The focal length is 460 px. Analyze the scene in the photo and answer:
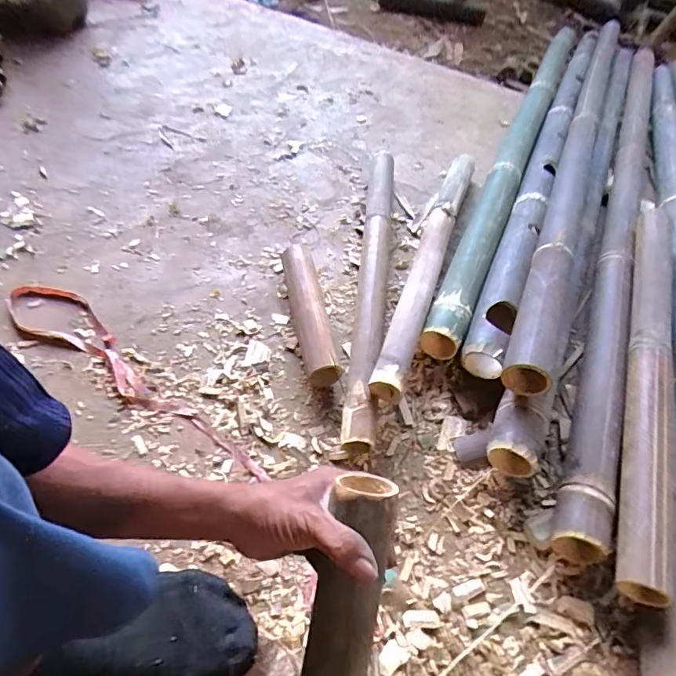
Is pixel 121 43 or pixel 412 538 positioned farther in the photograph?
pixel 121 43

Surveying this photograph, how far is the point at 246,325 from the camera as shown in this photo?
71.3cm

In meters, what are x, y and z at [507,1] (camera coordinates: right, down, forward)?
(0.711, -1.413, 1.936)

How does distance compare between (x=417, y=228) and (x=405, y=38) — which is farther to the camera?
(x=405, y=38)

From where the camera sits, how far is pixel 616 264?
2.564ft

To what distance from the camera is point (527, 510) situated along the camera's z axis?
59.3cm

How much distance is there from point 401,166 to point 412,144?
0.090 meters

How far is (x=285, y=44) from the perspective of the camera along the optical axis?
4.055ft

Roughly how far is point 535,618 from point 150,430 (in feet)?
1.695

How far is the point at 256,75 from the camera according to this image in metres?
1.127

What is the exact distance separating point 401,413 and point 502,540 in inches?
7.92

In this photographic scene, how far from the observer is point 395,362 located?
60.4 cm

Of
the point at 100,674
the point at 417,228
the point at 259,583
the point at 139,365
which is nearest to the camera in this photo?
the point at 100,674

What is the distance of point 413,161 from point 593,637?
0.896m

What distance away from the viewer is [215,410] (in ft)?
2.075

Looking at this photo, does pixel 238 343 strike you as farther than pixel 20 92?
No

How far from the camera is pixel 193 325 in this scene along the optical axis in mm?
706

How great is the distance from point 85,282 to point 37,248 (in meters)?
0.116

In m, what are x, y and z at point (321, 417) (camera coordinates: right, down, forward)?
(-0.022, 0.111, 0.643)

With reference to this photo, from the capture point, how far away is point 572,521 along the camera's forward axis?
0.520 m

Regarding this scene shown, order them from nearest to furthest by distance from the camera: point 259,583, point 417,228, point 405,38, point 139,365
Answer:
point 259,583, point 139,365, point 417,228, point 405,38

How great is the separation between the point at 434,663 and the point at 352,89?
3.865 ft

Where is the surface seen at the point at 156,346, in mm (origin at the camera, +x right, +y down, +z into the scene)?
(-267, 12, 678)
